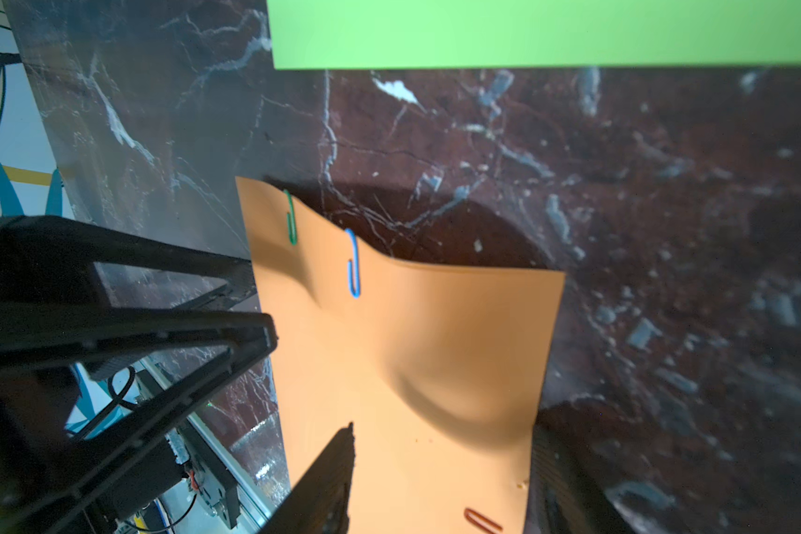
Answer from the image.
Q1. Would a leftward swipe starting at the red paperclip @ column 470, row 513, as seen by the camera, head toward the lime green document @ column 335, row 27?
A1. yes

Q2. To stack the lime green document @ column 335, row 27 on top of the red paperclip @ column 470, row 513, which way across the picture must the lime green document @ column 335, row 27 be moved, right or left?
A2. right

